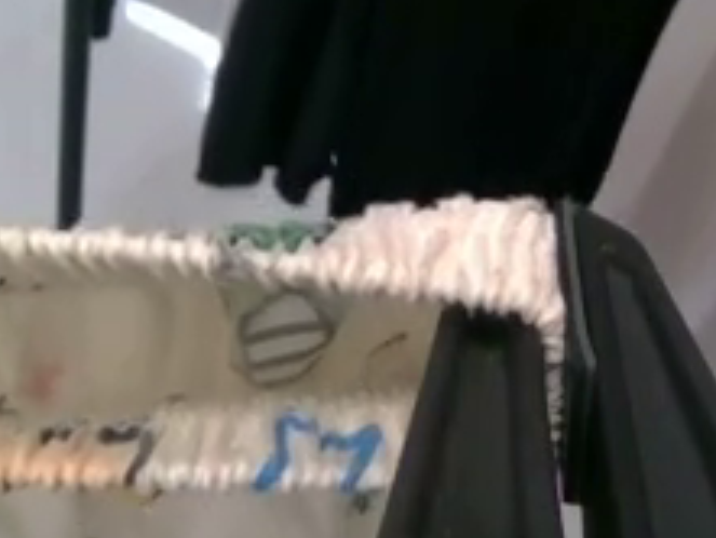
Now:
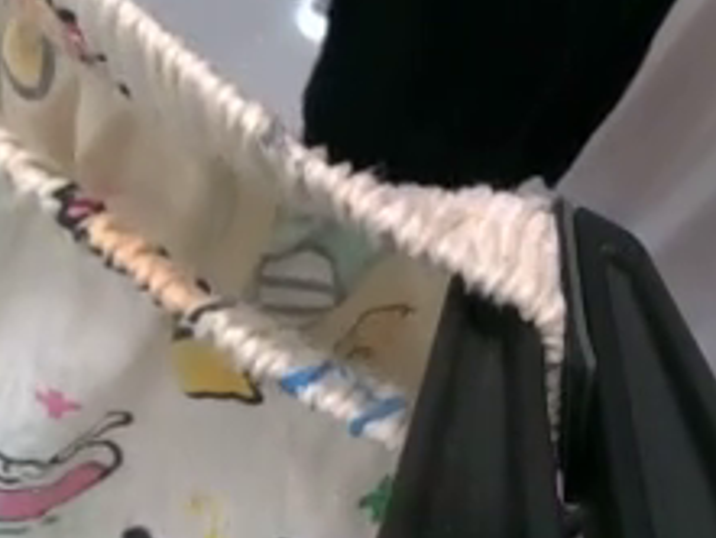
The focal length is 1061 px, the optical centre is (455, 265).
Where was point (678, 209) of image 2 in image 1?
[707, 294]
